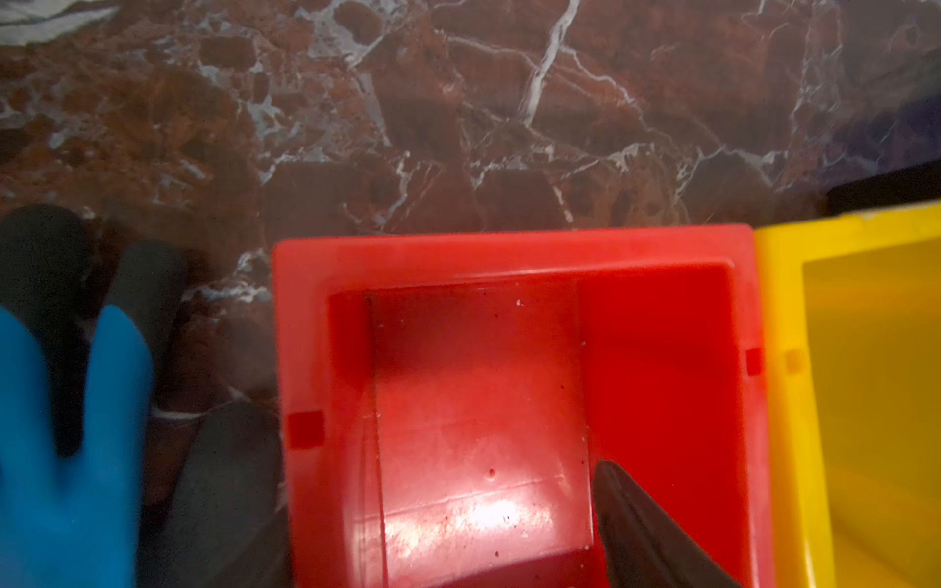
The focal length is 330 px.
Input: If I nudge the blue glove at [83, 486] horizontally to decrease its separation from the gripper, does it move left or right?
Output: right
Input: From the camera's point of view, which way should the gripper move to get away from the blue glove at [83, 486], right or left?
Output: right
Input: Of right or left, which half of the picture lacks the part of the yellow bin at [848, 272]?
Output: left
